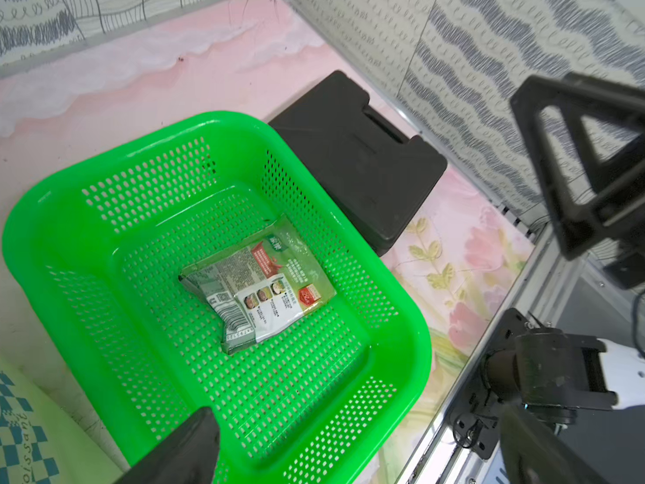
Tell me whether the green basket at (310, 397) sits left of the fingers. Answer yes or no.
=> Yes
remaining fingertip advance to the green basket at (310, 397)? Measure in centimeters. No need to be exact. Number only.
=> 18
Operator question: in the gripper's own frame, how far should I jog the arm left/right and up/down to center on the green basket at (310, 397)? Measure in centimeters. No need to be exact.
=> left 6; down 21
